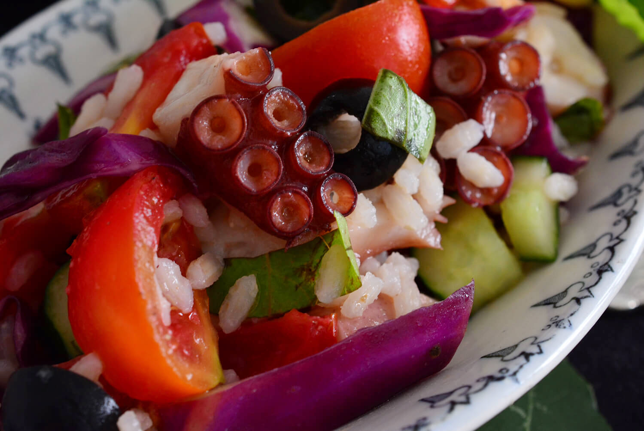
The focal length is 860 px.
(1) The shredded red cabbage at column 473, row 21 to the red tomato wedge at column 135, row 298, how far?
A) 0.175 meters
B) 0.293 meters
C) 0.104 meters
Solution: C) 0.104 meters
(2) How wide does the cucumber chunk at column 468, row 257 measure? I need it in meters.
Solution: 0.019 meters
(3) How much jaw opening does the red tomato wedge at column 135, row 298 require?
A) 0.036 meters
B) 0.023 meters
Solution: B) 0.023 meters
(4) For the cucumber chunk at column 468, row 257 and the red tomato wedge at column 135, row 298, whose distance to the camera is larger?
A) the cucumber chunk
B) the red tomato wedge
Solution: A) the cucumber chunk
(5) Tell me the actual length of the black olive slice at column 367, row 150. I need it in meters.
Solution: 0.020 meters
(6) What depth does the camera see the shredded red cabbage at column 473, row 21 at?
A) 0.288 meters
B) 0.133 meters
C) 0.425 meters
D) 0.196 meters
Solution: D) 0.196 meters
